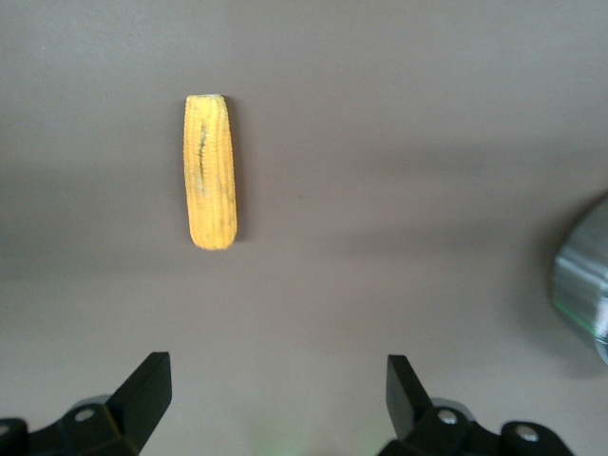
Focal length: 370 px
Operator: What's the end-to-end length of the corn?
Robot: 15.2 cm
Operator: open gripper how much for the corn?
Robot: 4.7 cm
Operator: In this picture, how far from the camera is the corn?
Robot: 35.0 cm
